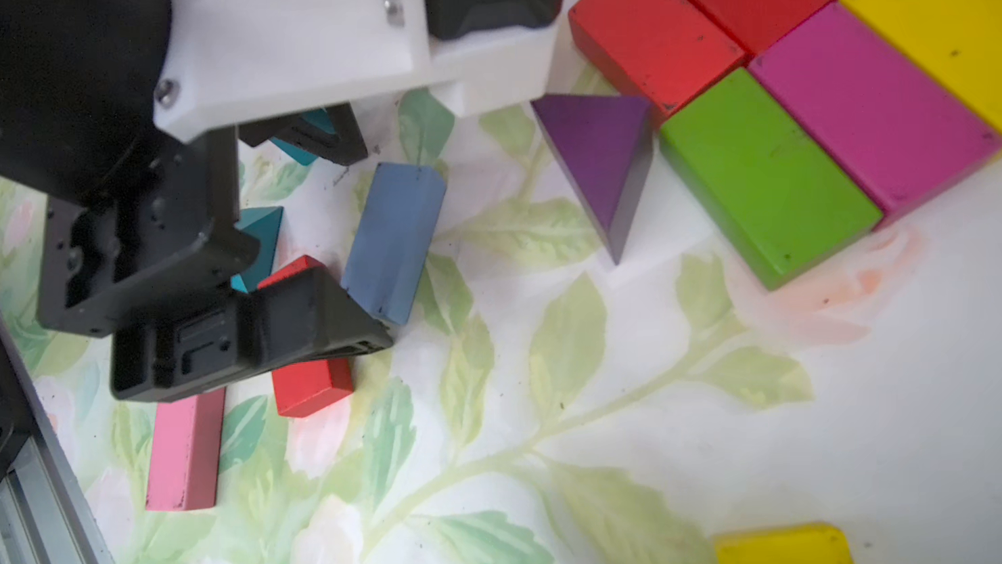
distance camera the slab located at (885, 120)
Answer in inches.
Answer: It's 4.9 in away.
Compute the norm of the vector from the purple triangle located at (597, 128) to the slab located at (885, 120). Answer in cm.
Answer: My estimate is 7.7 cm.
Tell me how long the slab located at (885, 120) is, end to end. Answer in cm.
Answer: 5.9 cm.
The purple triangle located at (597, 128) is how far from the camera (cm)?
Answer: 14.1 cm from the camera.
